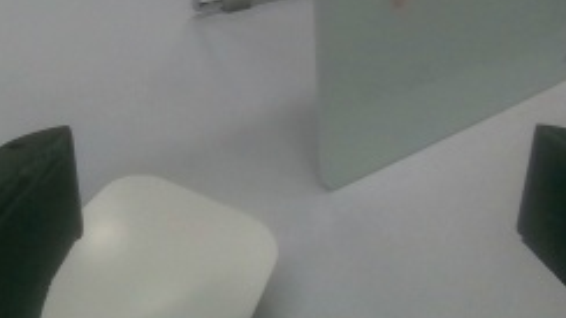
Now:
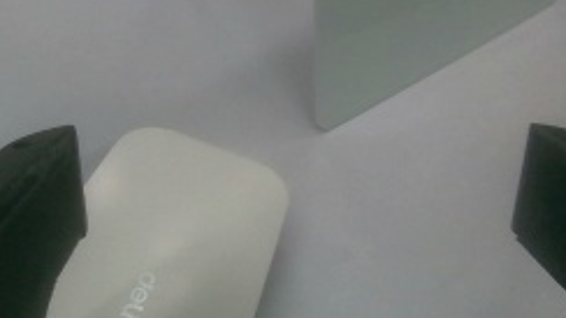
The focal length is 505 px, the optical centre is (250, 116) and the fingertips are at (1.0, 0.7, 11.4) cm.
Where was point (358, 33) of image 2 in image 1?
[364, 88]
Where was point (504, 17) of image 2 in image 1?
[532, 80]
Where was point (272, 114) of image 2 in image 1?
[275, 171]
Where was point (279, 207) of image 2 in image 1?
[267, 261]
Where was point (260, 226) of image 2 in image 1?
[244, 279]
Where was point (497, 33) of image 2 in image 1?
[525, 97]
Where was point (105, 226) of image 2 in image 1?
[82, 274]
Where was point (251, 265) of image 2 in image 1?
out of view
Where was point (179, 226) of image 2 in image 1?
[158, 277]
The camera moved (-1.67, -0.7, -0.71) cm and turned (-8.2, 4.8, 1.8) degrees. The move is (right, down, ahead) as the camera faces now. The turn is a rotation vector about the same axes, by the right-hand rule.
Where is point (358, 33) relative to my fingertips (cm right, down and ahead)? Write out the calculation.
Match in image 1: (364, 88)
Lens distortion: small
With the camera's turn undone = (364, 88) rotated by (8.2, -4.8, -1.8) degrees = (320, 12)
Parallax in x = 320 - 358 = -38 px
Pixels from centre = 320 - 250 = 70 px
Depth = (focal length * move right - pixels from centre * move ahead) / parallax = (505 * (-1.67) - 70 * (-0.71)) / (-38) = (-843.35 - (-49.7)) / (-38) = -793.65 / (-38) = 20.9 cm
Right of the camera = (x - centre x) * depth / focal length = (358 - 250) * 20.9 / 505 = 4.5 cm
Down from the camera = (y - centre y) * depth / focal length = (33 - 116) * 20.9 / 505 = -3.4 cm
Offset = (right, down, depth) - fingertips = (4.5, -3.4, 20.9) - (1.0, 0.7, 11.4) = (3.5, -4.1, 9.5) cm
Between the fingers? no
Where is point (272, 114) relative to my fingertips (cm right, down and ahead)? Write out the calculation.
Match in image 1: (275, 171)
Lens distortion: small
With the camera's turn undone = (275, 171) rotated by (8.2, -4.8, -1.8) degrees = (233, 98)
Parallax in x = 233 - 272 = -39 px
Pixels from centre = 233 - 250 = -17 px
Depth = (focal length * move right - pixels from centre * move ahead) / parallax = (505 * (-1.67) - (-17) * (-0.71)) / (-39) = (-843.35 - 12.07) / (-39) = -855.42 / (-39) = 21.9 cm
Right of the camera = (x - centre x) * depth / focal length = (272 - 250) * 21.9 / 505 = 1.0 cm
Down from the camera = (y - centre y) * depth / focal length = (114 - 116) * 21.9 / 505 = -0.1 cm
Offset = (right, down, depth) - fingertips = (1.0, -0.1, 21.9) - (1.0, 0.7, 11.4) = (0.0, -0.8, 10.5) cm
Between the fingers? no
